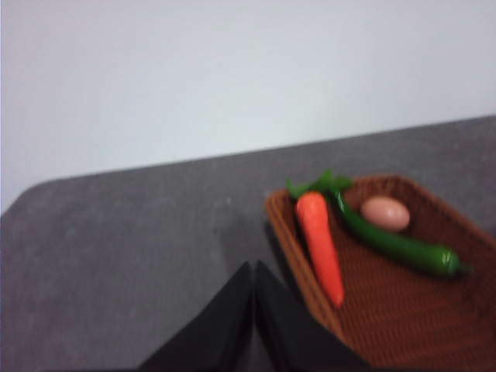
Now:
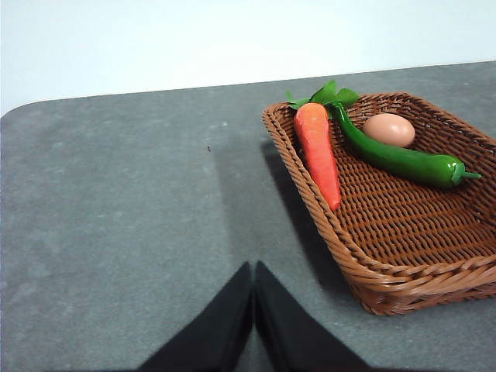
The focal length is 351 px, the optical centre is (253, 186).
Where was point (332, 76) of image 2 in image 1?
[327, 141]
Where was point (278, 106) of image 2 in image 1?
[279, 194]
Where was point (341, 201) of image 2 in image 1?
[344, 296]
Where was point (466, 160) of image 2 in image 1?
[460, 251]
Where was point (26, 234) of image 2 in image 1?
[46, 340]
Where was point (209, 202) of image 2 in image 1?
hidden
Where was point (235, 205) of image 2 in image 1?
hidden
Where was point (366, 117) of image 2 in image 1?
[362, 199]
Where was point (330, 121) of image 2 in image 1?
[329, 206]
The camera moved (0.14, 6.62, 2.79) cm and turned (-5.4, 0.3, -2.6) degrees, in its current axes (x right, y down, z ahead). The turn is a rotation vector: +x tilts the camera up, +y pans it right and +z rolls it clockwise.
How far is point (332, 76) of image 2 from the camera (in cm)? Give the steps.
Same point in image 1: (327, 141)
Lens distortion: small
Without the rotation = (327, 141) rotated by (5.4, -0.3, 2.6) degrees = (329, 110)
Disparity in y = 110 − 76 = 34 px
Pixels from centre = 110 − 186 = -76 px
Depth = (focal length × move down − pixels from centre × move ahead) / disparity = (351 × 6.62 − (-76) × 2.79) / 34 = (2323.62 − (-212.04)) / 34 = 2535.66 / 34 = 74.6 cm
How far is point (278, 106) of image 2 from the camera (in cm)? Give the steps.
Same point in image 1: (279, 194)
Lens distortion: small
Without the rotation = (279, 194) rotated by (5.4, -0.3, 2.6) degrees = (278, 162)
Disparity in y = 162 − 106 = 56 px
Pixels from centre = 162 − 186 = -24 px
Depth = (focal length × move down − pixels from centre × move ahead) / disparity = (351 × 6.62 − (-24) × 2.79) / 56 = (2323.62 − (-66.96)) / 56 = 2390.58 / 56 = 42.7 cm
